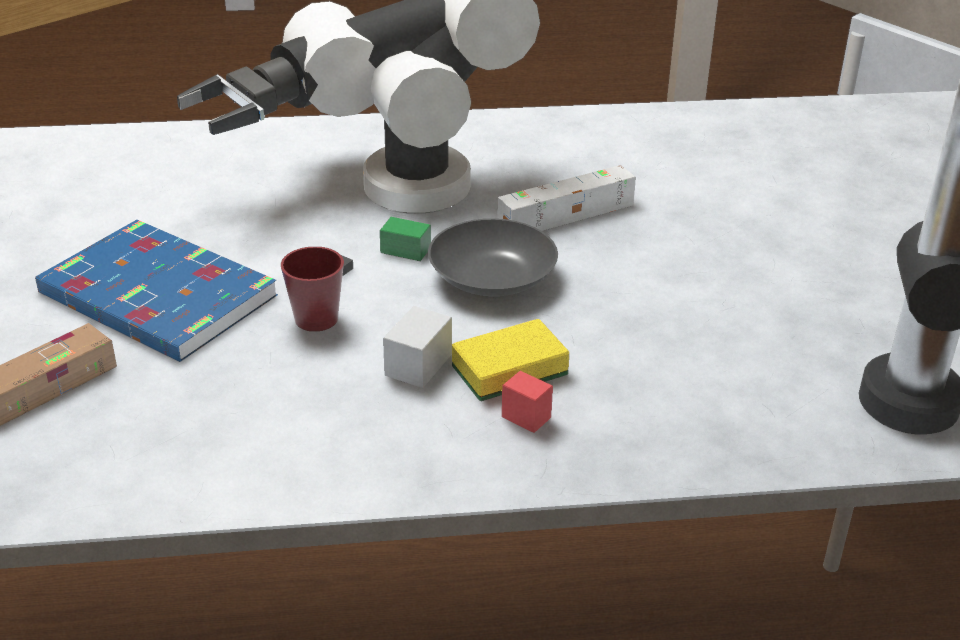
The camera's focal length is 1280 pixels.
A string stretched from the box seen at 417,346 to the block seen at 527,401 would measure 0.14 m.
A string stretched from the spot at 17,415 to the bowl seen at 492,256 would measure 0.58 m.
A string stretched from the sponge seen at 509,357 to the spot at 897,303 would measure 0.49 m.
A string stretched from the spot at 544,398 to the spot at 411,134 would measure 0.46 m.
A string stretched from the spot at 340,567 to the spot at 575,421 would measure 1.14 m.
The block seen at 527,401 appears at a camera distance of 1.29 m.
